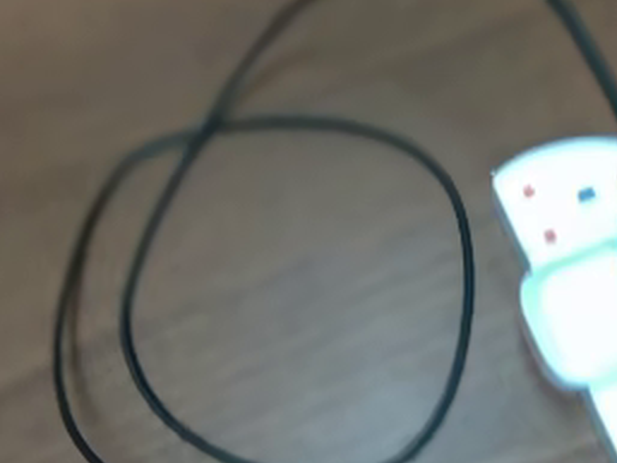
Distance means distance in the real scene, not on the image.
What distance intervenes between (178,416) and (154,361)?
1.19 inches

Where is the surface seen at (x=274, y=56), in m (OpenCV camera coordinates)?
(-0.017, -0.092, 0.424)

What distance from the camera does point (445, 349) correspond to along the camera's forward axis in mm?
354

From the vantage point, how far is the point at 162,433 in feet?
1.200

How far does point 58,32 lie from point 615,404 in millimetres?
356

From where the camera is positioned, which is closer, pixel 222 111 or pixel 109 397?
pixel 109 397

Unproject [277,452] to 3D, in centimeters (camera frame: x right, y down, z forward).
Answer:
(-1.4, 10.2, 35.2)

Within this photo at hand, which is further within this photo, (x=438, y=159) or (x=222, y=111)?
(x=222, y=111)

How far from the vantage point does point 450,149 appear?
386mm

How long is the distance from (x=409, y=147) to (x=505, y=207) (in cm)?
6.5

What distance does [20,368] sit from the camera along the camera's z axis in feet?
1.285

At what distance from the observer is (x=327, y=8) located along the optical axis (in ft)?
1.403

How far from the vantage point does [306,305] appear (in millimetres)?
374

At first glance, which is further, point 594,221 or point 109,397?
point 109,397

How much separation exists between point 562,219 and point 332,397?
13.0 cm

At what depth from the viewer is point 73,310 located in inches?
15.61

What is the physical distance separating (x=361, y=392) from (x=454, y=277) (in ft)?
0.228

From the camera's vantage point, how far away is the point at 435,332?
35.7cm

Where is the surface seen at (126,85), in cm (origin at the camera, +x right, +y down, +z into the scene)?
(-9.9, -7.9, 43.6)

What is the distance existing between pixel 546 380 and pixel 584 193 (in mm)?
84

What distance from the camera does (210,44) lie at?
17.10 inches

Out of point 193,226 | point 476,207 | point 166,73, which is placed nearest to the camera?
point 476,207

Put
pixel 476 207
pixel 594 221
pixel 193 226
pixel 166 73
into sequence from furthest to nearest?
pixel 166 73, pixel 193 226, pixel 476 207, pixel 594 221
